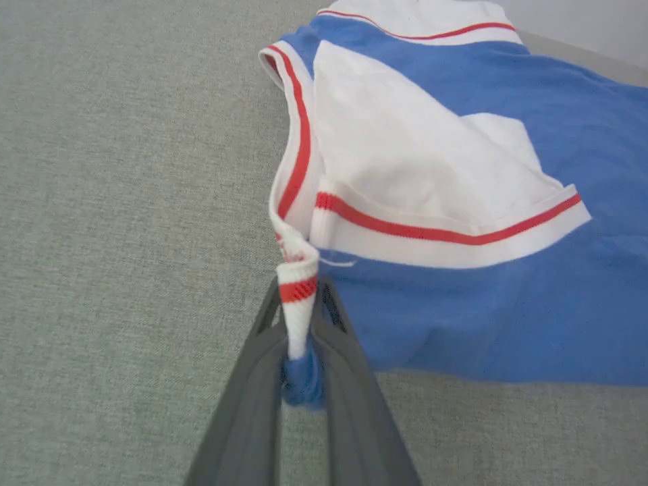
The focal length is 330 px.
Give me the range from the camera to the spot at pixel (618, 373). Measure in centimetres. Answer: 16.3cm.
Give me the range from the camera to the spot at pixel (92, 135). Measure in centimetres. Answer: 17.3cm.
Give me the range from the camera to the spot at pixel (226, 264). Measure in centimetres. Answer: 15.2cm.
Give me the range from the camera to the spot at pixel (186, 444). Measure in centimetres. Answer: 12.9cm.
